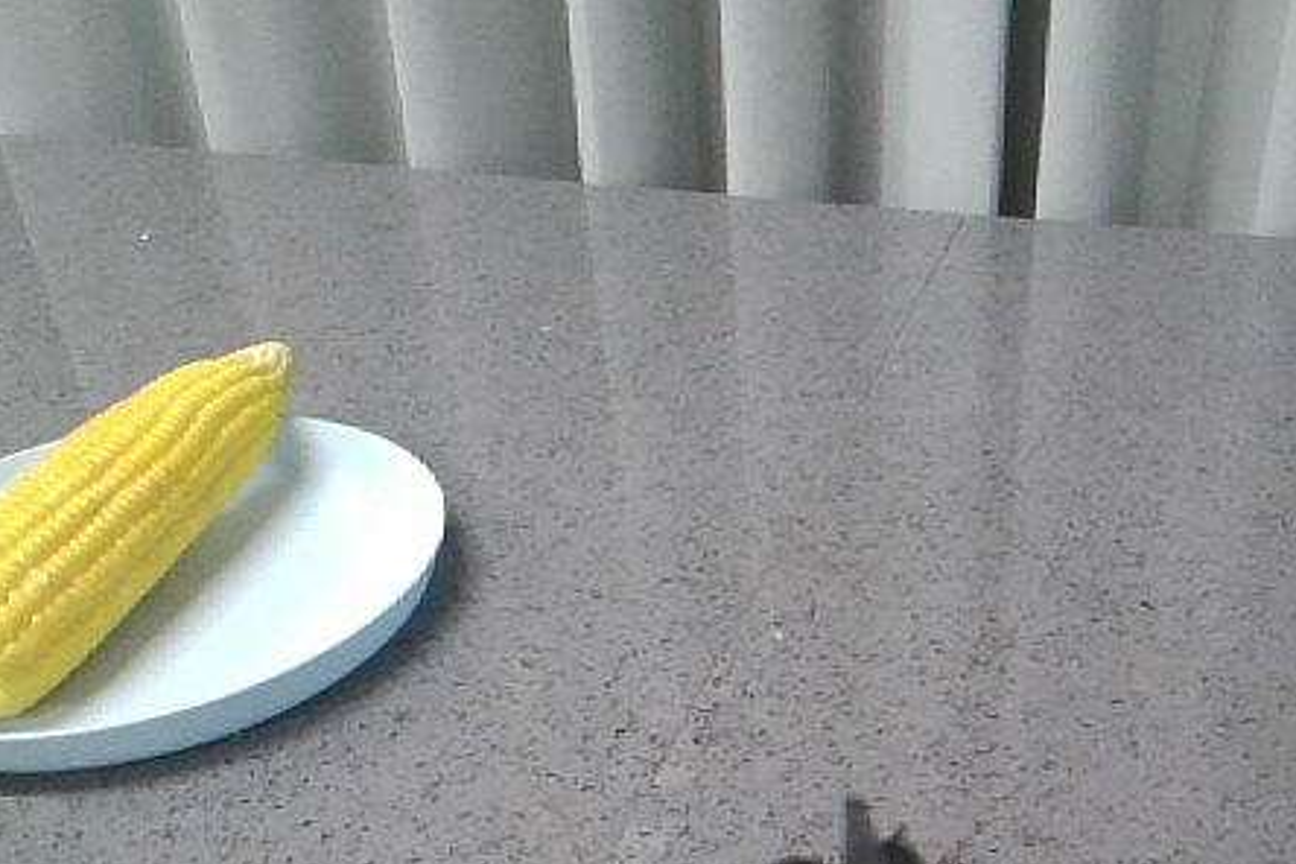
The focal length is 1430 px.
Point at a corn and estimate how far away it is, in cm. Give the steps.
Position in the image: (24, 588)
Edge pixels: (47, 456), (154, 584)
Size in the image = sqrt((154 - 47)^2 + (584 - 456)^2) = 167 px
Actual size: about 4.9 cm
Depth = focal length * actual size / size in the image = 1430 * 4.9 / 167 = 42.0 cm
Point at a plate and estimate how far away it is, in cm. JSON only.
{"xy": [316, 561], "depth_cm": 47.3}
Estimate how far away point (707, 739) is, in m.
0.399
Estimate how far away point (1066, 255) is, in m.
0.723
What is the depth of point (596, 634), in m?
0.442
